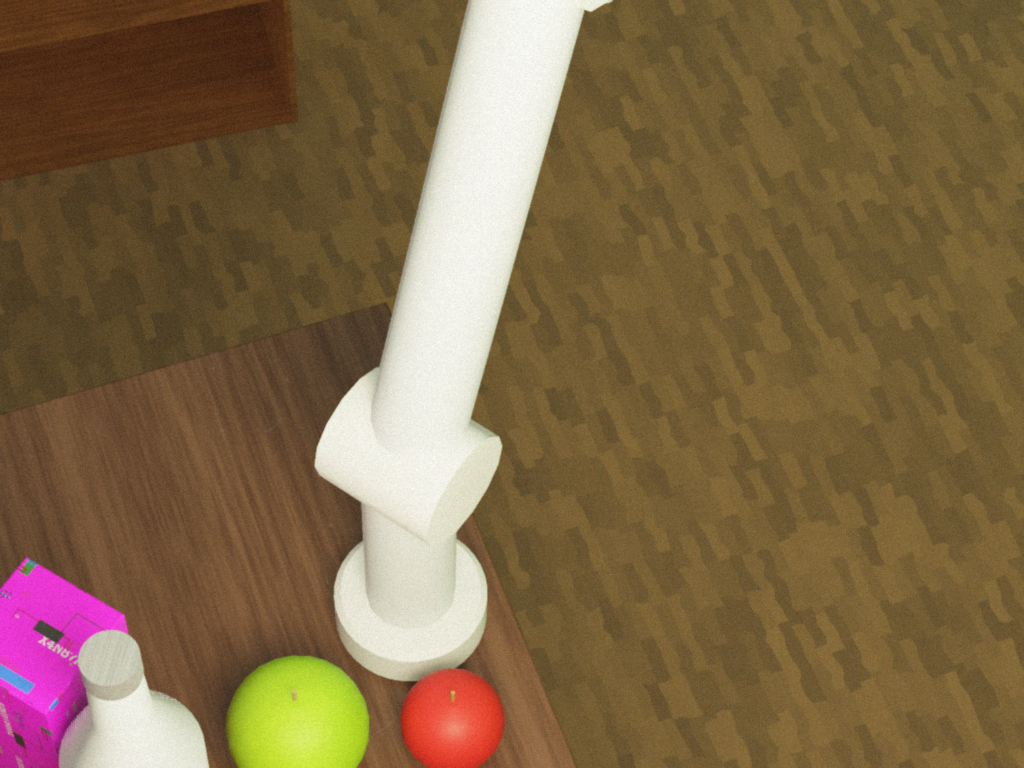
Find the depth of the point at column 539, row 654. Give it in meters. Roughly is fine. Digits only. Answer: 2.4
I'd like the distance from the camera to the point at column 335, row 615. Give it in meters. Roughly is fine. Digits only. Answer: 1.6
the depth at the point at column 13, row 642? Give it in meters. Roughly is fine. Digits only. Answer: 1.4
